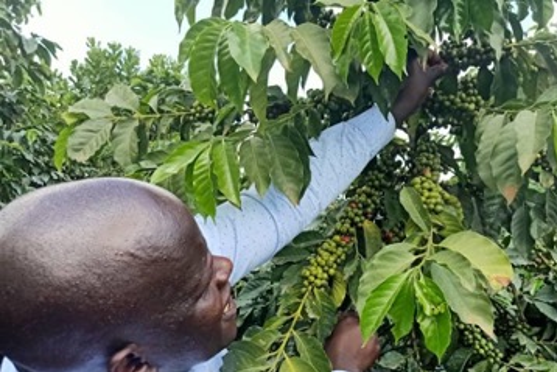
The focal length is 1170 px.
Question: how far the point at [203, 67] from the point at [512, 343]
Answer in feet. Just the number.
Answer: 2.9

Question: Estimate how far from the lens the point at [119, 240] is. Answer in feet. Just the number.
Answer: 5.2

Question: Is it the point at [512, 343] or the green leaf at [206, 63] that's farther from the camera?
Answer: point at [512, 343]

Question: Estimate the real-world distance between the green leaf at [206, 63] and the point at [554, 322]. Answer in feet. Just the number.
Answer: 3.3

